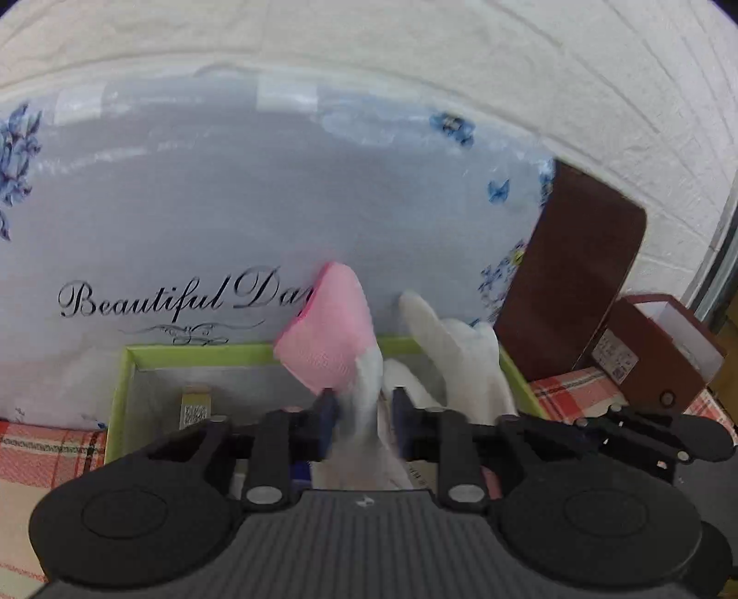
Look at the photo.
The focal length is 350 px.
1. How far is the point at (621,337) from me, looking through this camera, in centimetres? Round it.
38 cm.
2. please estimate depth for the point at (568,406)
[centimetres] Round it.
34 cm.
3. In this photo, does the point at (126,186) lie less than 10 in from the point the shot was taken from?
Yes.
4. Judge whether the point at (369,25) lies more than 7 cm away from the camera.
Yes.
